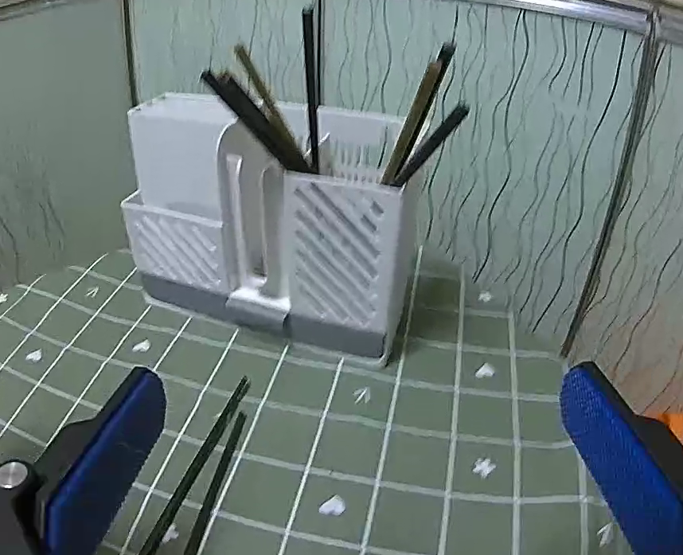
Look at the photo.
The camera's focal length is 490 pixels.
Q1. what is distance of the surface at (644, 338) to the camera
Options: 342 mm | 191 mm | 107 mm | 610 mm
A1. 610 mm

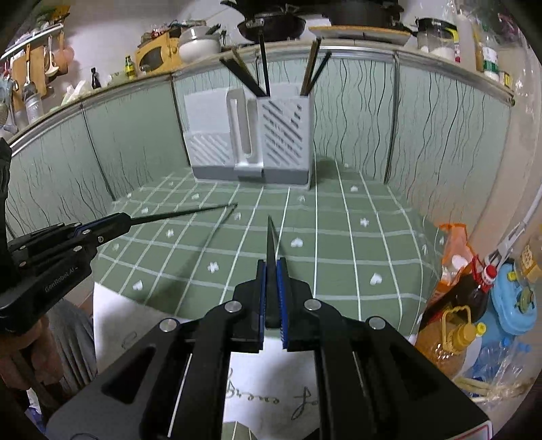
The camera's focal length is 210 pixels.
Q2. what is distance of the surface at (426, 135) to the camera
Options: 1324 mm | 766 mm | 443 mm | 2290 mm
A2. 443 mm

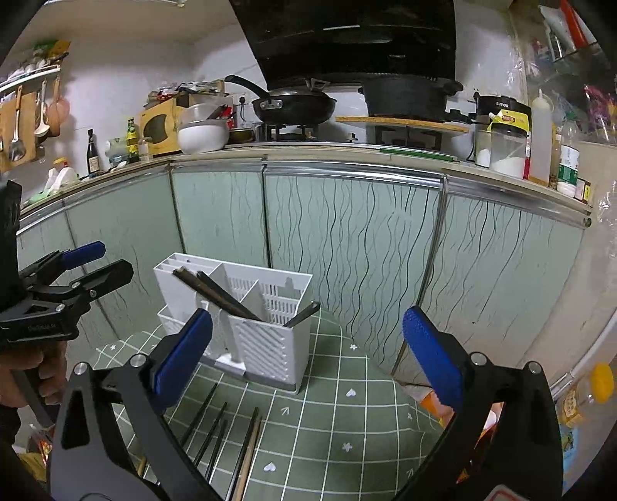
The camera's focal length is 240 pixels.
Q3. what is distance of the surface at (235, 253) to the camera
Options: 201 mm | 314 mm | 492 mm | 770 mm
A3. 770 mm

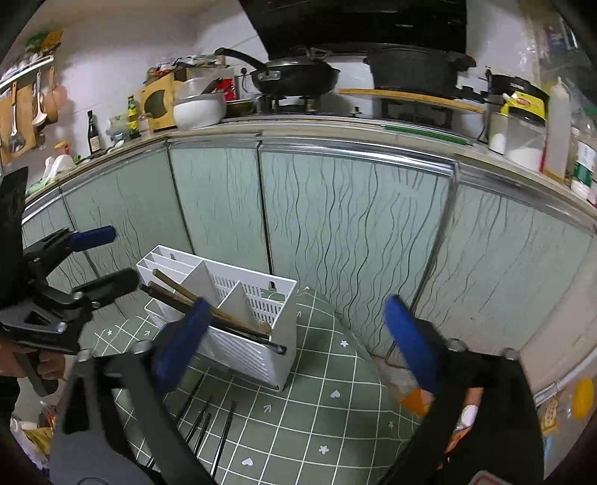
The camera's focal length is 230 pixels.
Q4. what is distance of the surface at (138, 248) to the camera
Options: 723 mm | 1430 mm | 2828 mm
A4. 723 mm

